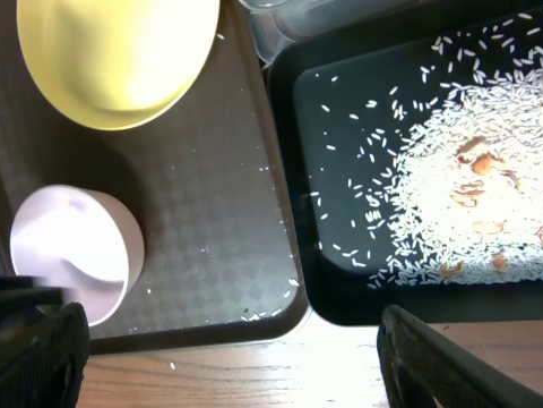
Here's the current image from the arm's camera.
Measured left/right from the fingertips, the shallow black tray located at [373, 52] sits 9.7 cm right.
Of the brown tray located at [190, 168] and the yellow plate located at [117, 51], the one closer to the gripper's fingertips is the brown tray.
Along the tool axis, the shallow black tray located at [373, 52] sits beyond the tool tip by 19.5 cm.
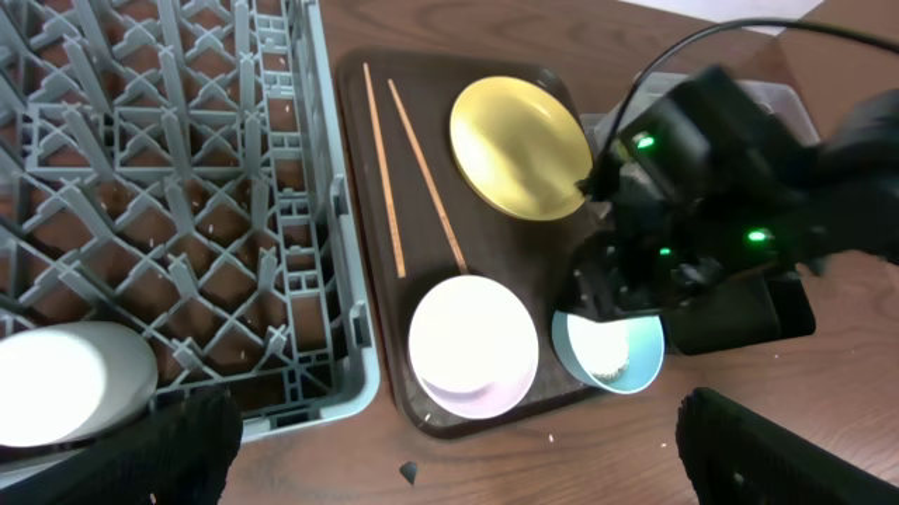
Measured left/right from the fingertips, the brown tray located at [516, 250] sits 6.9 cm right.
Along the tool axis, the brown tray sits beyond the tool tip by 37.3 cm.
